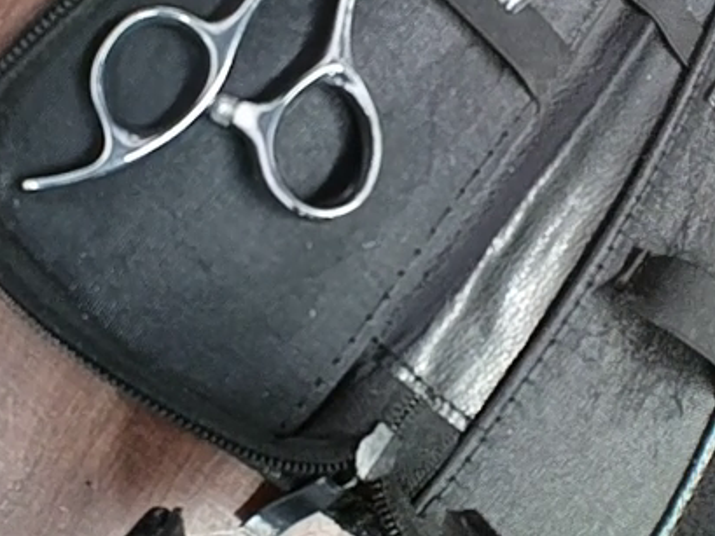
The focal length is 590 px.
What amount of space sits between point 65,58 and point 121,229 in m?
0.033

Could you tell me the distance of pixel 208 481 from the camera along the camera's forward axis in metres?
0.114

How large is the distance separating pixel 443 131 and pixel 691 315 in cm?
6.9

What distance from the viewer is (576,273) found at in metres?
0.129

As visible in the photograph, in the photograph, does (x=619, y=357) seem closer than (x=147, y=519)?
No

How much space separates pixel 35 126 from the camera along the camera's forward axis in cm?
9.0

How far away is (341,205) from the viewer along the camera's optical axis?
0.104 meters

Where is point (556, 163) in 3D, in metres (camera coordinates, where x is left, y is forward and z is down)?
(-0.046, 0.128, -0.023)

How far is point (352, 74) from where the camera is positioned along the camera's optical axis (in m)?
0.104

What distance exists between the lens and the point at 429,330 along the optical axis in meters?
0.119

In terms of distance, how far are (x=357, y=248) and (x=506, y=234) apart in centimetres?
3.4

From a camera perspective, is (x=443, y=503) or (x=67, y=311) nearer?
(x=67, y=311)

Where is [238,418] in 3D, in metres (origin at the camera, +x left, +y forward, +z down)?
(0.022, 0.108, 0.029)

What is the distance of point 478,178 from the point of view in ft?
0.401

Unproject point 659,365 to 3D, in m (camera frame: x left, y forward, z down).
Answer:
(-0.072, 0.126, 0.024)

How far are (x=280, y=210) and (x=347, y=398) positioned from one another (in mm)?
39

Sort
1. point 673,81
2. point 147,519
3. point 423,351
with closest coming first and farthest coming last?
1. point 147,519
2. point 423,351
3. point 673,81

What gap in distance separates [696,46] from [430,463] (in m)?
0.134

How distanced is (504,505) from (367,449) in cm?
3.5

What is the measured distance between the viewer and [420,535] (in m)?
0.112

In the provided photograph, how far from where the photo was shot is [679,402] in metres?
0.125

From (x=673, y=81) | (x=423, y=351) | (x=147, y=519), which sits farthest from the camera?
(x=673, y=81)

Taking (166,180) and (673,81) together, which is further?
(673,81)
